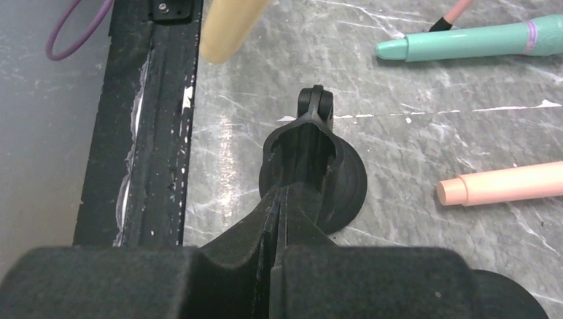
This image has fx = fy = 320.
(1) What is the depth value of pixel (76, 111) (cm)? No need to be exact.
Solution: The camera is 40 cm from pixel (76, 111).
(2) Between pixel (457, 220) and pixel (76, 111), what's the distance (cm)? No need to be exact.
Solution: I get 46 cm.
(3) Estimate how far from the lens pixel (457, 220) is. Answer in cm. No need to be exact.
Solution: I'd estimate 32 cm.
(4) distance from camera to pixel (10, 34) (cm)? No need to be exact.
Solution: The depth is 45 cm.
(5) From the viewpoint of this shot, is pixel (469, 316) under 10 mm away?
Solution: no
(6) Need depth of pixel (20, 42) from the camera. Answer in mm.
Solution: The camera is 447 mm from pixel (20, 42).
